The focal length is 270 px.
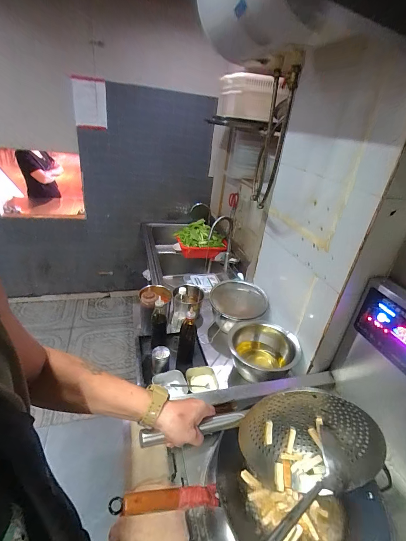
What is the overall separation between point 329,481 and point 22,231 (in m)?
2.536

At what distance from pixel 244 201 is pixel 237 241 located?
269mm

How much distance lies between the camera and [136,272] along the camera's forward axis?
2.477 m

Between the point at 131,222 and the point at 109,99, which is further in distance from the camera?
the point at 131,222

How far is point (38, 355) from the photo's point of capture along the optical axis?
44.5 cm

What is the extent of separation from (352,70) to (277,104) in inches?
29.88

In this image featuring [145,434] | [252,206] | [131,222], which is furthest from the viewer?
[131,222]

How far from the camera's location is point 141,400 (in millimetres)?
494

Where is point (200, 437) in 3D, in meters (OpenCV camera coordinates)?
(-0.004, 0.323, 0.525)

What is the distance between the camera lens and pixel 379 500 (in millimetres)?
613

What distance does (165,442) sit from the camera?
0.520 metres

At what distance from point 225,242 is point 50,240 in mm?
1541

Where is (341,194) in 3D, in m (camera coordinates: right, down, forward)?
(0.406, -0.224, 0.799)

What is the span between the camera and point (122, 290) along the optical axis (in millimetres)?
2510

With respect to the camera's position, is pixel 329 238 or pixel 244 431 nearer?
pixel 244 431

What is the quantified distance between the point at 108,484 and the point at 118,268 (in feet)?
5.190

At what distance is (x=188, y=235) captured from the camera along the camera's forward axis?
1.802m

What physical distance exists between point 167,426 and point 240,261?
1299 mm

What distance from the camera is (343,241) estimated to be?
81.1 cm

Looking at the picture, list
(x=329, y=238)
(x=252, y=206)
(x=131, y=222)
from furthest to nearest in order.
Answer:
1. (x=131, y=222)
2. (x=252, y=206)
3. (x=329, y=238)

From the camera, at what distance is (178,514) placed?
1.912ft

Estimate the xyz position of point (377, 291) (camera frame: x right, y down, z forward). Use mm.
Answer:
(506, 60, 788)
